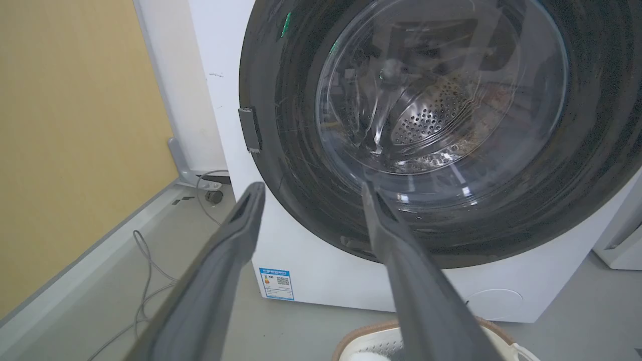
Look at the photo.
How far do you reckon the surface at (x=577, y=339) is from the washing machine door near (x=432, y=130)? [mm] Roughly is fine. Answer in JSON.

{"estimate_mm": 580}

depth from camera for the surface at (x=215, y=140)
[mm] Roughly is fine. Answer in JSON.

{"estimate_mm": 988}

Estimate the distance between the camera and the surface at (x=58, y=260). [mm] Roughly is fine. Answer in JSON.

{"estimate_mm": 627}

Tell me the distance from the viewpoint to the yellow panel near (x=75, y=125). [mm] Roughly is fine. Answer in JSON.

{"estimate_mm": 639}

